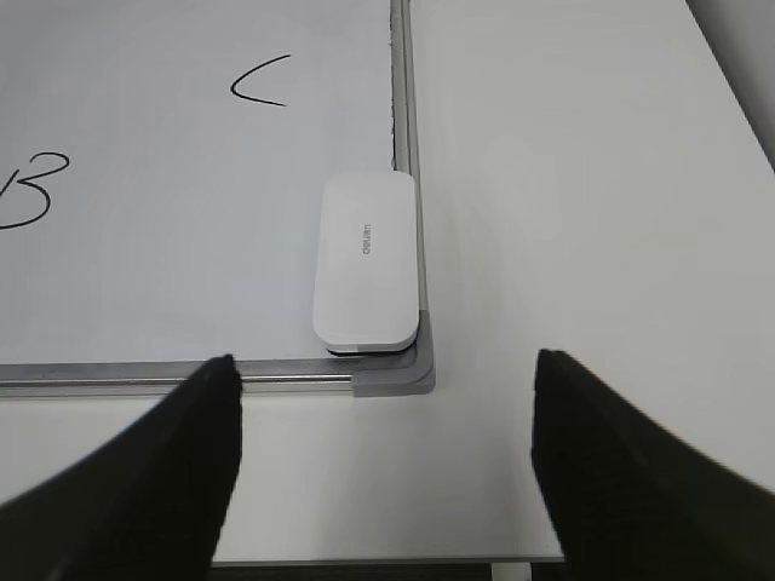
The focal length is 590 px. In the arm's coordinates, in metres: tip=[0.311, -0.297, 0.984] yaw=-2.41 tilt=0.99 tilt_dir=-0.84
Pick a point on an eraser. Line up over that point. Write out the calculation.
Eraser: at (366, 262)
Where the gripper would land: (380, 544)
Offset right in the picture ~ -0.007 m
Offset up in the picture ~ 0.150 m
Picture right, in the arm's axes = (cos(yaw), sin(yaw)) = (cos(-2.41), sin(-2.41)) = (-0.744, -0.668)
Picture up, in the arm's axes = (-sin(yaw), cos(yaw)) = (0.668, -0.744)
Move = offset right * picture right + offset up * picture up = -0.007 * (-0.744, -0.668) + 0.150 * (0.668, -0.744) = (0.105, -0.107) m
Goal = tip + move = (0.311, -0.297) + (0.105, -0.107) = (0.416, -0.404) m
Distance to move = sqrt(0.105**2 + (-0.107)**2) = 0.150 m
Lined up to begin with (within 0.02 m)? 0.150 >= 0.02, so no
